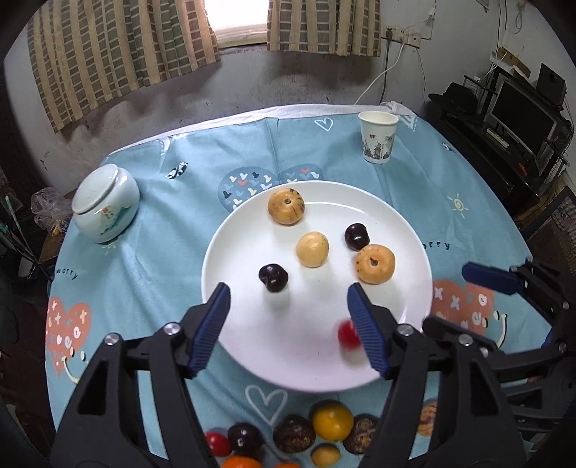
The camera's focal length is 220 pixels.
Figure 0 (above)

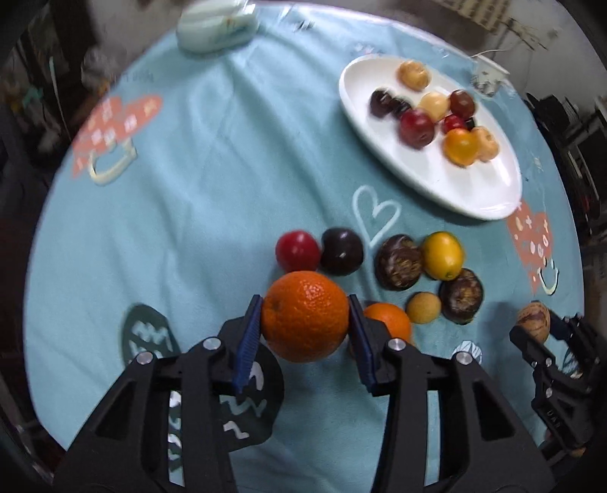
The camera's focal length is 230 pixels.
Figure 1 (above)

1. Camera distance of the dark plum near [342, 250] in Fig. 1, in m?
0.154 m
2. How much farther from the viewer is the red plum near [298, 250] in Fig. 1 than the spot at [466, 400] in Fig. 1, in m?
0.104 m
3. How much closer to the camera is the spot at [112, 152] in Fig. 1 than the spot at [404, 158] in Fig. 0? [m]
0.192 m
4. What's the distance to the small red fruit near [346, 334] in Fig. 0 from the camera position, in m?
0.185 m
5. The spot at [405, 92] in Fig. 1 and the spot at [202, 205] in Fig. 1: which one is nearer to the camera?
The spot at [202, 205] in Fig. 1
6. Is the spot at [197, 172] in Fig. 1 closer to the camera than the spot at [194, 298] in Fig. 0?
Yes
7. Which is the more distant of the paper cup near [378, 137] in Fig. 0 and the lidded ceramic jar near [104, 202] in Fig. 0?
The paper cup
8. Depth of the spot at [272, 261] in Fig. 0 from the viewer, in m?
0.257 m
